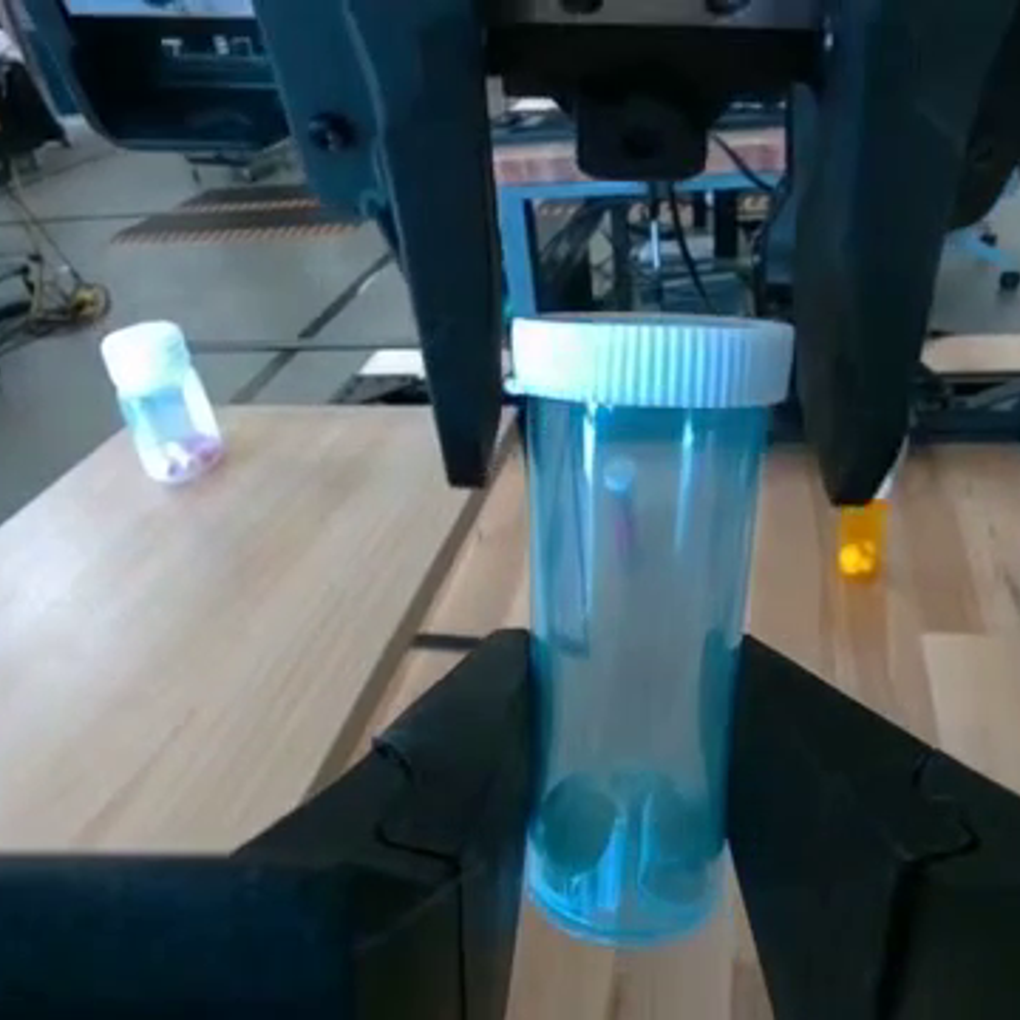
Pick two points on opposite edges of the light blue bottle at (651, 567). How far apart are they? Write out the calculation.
Actual size ~ 6.4 cm
Edges: (651, 318), (651, 944)
Apparent size = 944 - 318 = 626 px
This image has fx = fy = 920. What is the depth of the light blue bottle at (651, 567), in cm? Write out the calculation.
Distance = focal length * actual size / apparent size = 920 * 6.4 / 626 = 9.4 cm
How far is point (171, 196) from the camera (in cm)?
486.2
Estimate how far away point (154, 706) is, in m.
0.275
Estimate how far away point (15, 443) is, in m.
2.724
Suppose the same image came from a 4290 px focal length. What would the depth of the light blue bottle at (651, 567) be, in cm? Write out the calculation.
Distance = focal length * actual size / apparent size = 4290 * 6.4 / 626 = 43.9 cm
